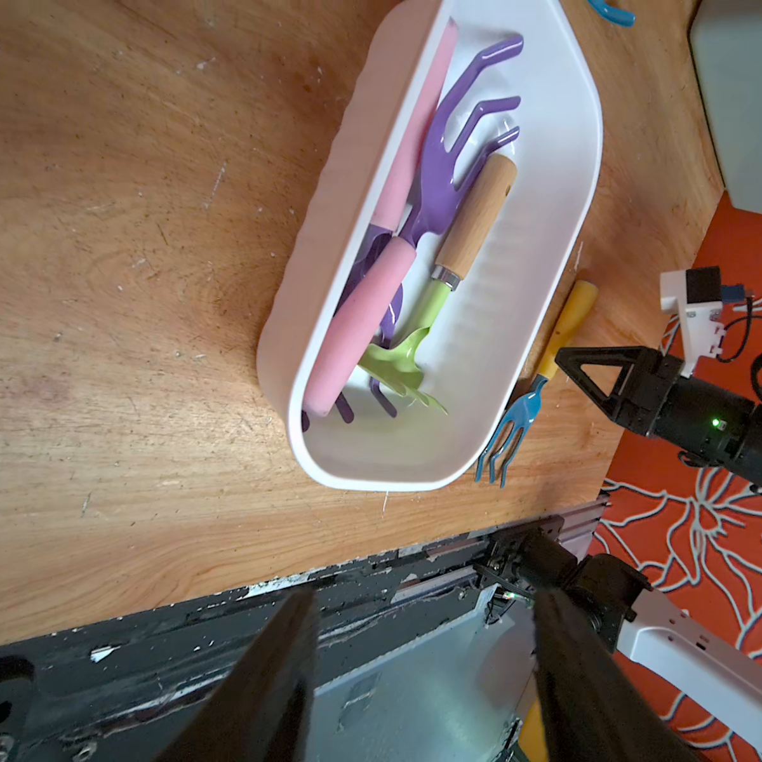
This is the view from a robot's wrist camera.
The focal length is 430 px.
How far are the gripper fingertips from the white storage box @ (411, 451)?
17.7 cm

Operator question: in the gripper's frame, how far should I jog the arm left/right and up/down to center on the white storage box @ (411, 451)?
0.5 cm left; 7.9 cm down

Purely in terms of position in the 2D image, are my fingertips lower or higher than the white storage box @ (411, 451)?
lower

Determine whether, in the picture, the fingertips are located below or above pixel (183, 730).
above

